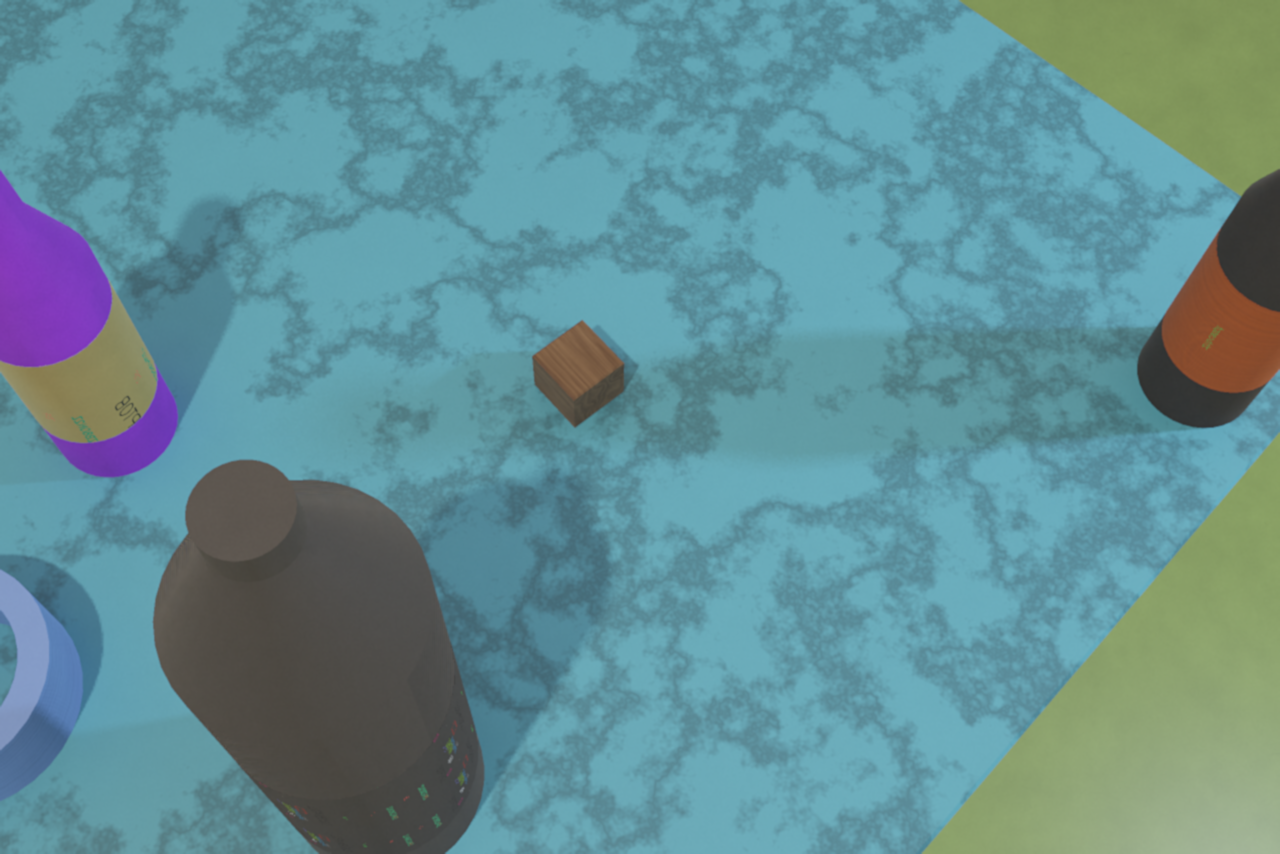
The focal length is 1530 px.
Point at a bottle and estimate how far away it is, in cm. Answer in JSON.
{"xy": [321, 660], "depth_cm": 45.0}
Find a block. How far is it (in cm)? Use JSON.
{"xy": [578, 373], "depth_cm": 75.0}
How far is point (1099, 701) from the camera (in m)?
1.505
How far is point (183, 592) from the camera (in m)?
0.452
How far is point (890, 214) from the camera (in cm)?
83.4
